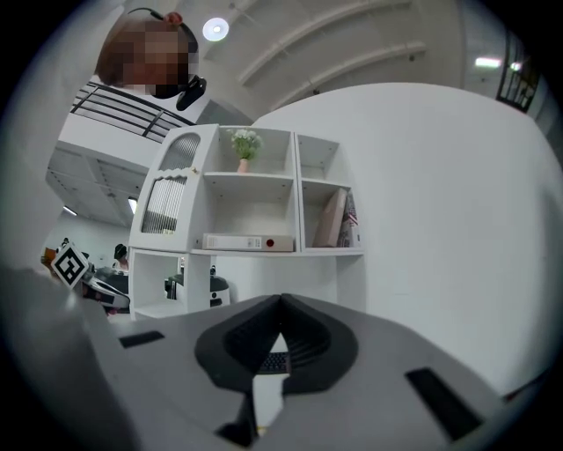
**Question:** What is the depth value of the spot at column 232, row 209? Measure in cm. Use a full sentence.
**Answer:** The spot at column 232, row 209 sits 71.7 centimetres from the camera.

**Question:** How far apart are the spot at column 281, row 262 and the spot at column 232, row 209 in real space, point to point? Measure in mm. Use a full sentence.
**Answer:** The distance of the spot at column 281, row 262 from the spot at column 232, row 209 is about 568 millimetres.

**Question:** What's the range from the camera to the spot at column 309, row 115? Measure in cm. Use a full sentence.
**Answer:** The z-distance from the camera to the spot at column 309, row 115 is 114.5 centimetres.

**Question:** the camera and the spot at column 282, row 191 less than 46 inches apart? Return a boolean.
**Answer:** true

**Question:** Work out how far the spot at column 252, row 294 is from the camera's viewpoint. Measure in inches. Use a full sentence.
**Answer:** The camera sees the spot at column 252, row 294 at a depth of 47.2 inches.

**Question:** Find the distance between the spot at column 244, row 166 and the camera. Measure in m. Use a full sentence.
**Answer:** Seen from the camera, the spot at column 244, row 166 lies at a depth of 0.597 metres.

